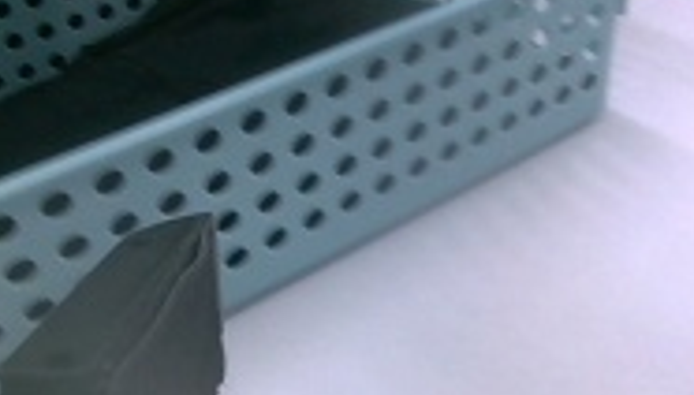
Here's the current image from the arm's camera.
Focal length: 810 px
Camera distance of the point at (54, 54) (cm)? 40.2
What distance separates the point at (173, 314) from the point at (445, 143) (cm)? 21.9
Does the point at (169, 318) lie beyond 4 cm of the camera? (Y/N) Y
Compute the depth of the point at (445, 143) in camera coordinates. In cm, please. 29.4
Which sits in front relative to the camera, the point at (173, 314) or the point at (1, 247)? point at (173, 314)
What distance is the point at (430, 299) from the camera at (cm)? 27.6
